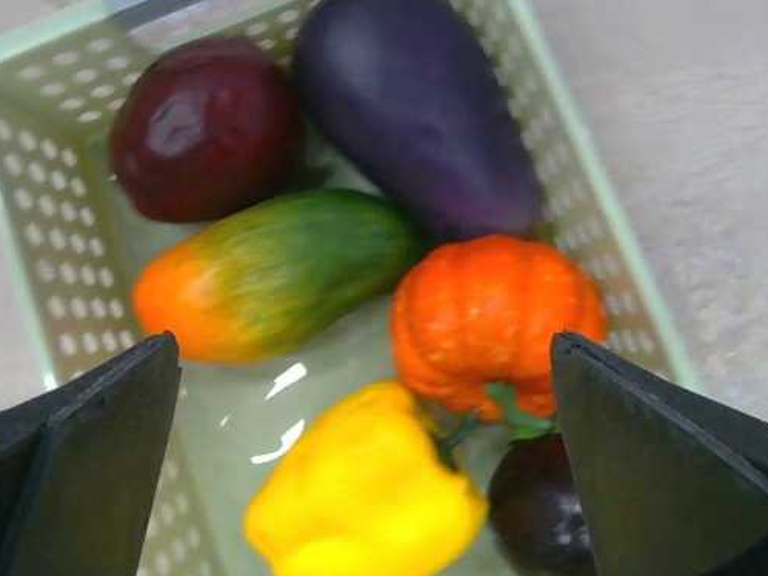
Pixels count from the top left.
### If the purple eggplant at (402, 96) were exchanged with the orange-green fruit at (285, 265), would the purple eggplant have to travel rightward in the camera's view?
no

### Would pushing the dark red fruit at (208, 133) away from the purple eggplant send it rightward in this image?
no

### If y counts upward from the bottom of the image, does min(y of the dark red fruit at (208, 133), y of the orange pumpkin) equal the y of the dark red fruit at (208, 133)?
no

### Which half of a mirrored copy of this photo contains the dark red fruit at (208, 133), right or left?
right

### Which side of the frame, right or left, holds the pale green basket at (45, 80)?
left

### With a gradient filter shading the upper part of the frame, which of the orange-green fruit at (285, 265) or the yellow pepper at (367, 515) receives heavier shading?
the orange-green fruit

